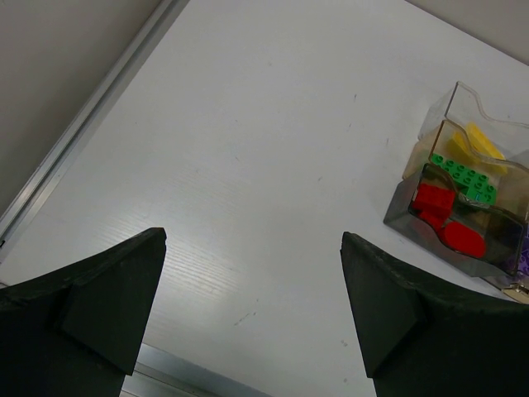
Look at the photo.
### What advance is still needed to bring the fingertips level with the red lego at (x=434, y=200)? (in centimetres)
Approx. 19.9 centimetres.

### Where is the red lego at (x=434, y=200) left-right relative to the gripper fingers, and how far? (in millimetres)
For the red lego at (x=434, y=200): 234 millimetres right.

